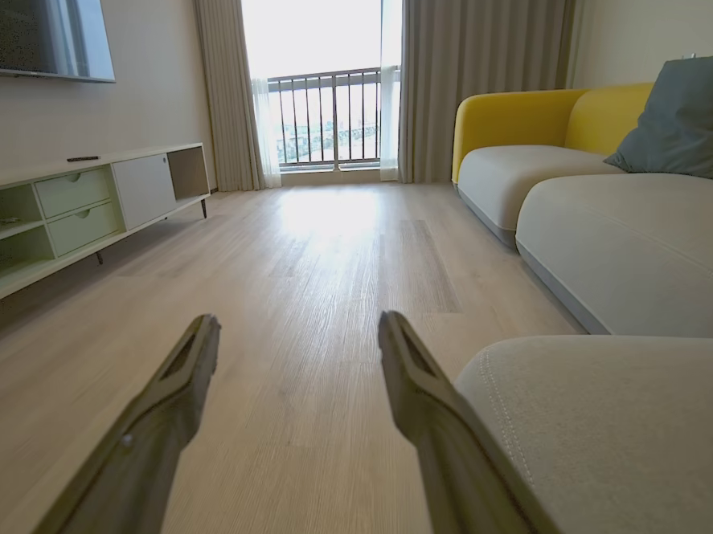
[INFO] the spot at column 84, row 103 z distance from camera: 183 centimetres
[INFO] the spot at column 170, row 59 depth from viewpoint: 265 centimetres
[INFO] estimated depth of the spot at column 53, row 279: 159 centimetres
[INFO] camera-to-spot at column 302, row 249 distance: 187 centimetres
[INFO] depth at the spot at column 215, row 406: 87 centimetres
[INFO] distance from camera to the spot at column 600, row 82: 267 centimetres
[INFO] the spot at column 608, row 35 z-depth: 256 centimetres
